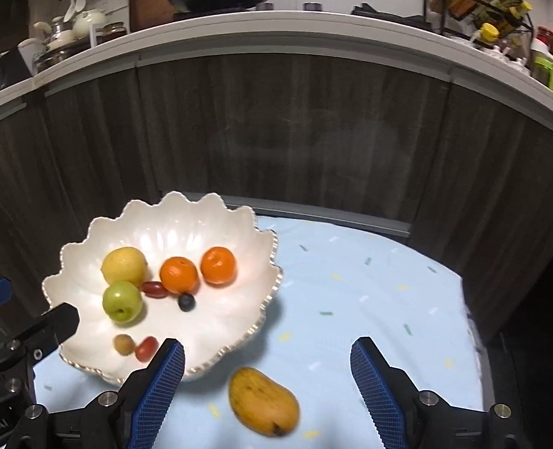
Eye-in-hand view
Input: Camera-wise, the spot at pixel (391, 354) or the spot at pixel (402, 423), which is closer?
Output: The spot at pixel (402, 423).
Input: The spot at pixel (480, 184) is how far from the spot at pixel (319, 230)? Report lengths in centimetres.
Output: 35.3 centimeters.
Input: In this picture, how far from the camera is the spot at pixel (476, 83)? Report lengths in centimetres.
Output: 35.2 centimeters.
